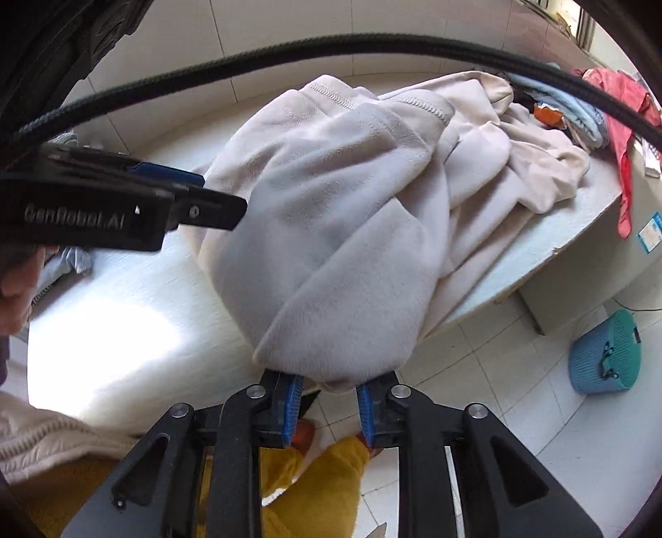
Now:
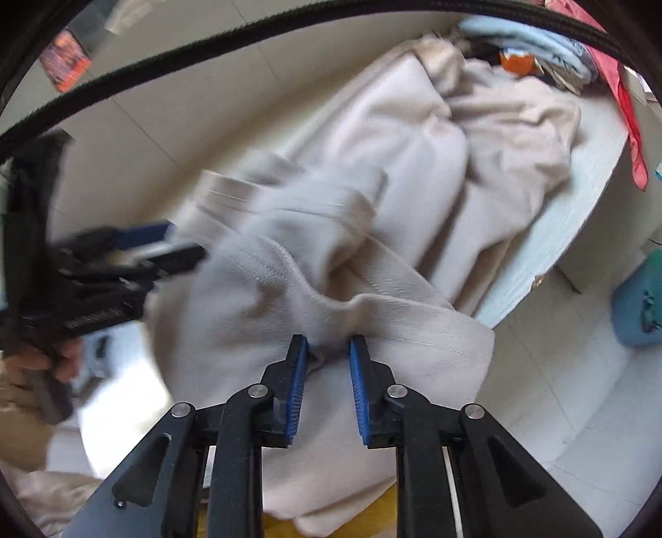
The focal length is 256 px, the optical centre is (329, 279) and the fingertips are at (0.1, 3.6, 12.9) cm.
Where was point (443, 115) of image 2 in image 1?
[495, 123]
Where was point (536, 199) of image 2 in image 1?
[549, 201]
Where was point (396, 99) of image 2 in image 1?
[463, 99]
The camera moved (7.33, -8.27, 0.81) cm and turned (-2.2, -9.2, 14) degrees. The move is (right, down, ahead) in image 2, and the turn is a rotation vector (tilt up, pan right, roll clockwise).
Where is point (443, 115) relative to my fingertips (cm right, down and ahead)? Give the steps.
In image 1: (495, 123)
Lens distortion: too large to triangulate
Depth ~ 14.9 cm
Right of the camera ~ 8.6 cm
Down from the camera ~ -12.3 cm
From the fingertips = (right, down, depth) - fingertips = (8.6, -12.3, 14.9) - (0.1, 3.6, 12.9) = (8.5, -15.9, 2.0) cm
Would the fingertips close on that exact spot? no
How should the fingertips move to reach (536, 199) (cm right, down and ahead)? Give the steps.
In image 1: (549, 201)
Lens distortion: too large to triangulate
Depth ~ 12.0 cm
Right of the camera ~ 13.6 cm
Down from the camera ~ -5.2 cm
From the fingertips = (right, down, depth) - fingertips = (13.6, -5.2, 12.0) - (0.1, 3.6, 12.9) = (13.5, -8.8, -0.9) cm
Would the fingertips close on that exact spot? no
